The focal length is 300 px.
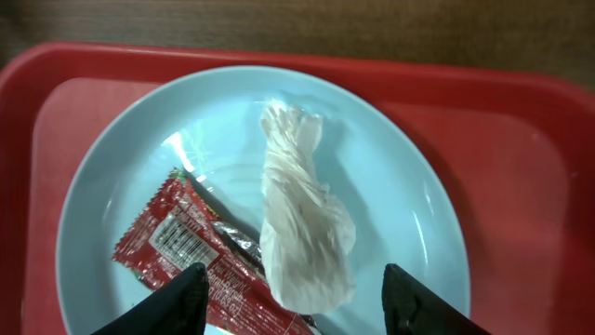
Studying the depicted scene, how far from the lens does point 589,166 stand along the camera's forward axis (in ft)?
0.391

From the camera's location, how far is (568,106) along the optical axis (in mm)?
114

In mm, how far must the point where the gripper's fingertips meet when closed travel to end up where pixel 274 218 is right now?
32

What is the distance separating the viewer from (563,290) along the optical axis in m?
0.127

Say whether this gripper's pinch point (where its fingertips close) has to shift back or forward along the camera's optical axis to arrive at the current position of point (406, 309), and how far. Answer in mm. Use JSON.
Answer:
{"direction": "back", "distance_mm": 20}

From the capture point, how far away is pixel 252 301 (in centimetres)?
13.8

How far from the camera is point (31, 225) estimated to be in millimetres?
170

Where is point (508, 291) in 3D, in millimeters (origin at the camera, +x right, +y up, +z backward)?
(94, -55, -131)

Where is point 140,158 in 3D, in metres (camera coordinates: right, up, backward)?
(-0.073, 0.004, -0.143)

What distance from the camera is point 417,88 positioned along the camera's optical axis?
12.7 centimetres

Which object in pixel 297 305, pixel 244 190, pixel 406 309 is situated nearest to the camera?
pixel 406 309

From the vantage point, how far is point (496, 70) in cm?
12.9

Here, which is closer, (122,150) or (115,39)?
(122,150)

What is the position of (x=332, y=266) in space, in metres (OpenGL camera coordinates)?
(0.015, -0.041, -0.123)

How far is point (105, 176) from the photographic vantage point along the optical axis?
0.142m

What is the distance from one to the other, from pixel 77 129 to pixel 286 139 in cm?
12.0

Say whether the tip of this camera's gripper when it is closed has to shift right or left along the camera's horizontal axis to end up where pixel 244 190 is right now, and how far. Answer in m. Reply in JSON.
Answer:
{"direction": "left", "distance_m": 0.024}

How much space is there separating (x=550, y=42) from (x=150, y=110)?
6.83 inches

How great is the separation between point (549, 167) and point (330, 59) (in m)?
0.104

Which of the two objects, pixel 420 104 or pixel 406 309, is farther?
pixel 420 104

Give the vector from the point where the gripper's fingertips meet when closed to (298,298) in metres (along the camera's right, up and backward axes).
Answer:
(0.002, -0.018, -0.027)

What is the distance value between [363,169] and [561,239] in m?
0.090

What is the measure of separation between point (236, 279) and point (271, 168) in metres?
0.055

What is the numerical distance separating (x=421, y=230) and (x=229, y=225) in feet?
0.277

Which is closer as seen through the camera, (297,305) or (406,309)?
(406,309)

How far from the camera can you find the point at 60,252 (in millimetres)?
142

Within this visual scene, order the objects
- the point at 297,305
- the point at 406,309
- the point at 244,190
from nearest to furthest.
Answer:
1. the point at 406,309
2. the point at 297,305
3. the point at 244,190
